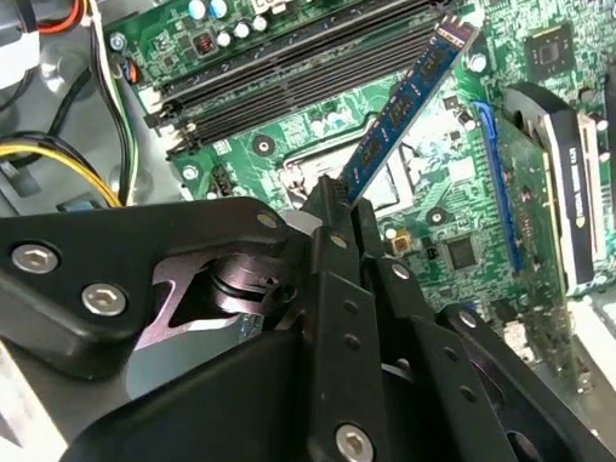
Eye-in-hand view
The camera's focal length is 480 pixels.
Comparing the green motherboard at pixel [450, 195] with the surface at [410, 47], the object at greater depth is the green motherboard at pixel [450, 195].
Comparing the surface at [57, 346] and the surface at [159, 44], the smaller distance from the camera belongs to the surface at [57, 346].
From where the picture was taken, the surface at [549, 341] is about 26.6 cm away.
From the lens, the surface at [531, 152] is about 19.4 cm away.
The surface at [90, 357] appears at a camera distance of 6.9 cm.
